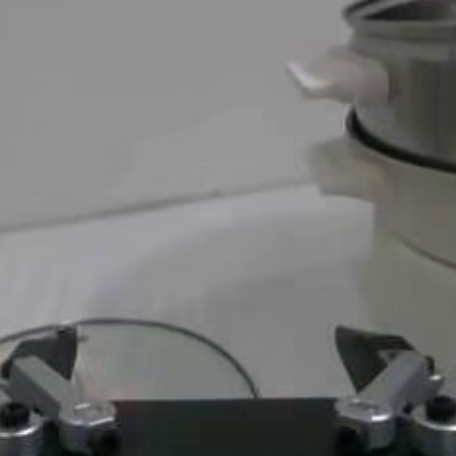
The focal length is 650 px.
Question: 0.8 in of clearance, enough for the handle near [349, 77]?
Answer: Nope

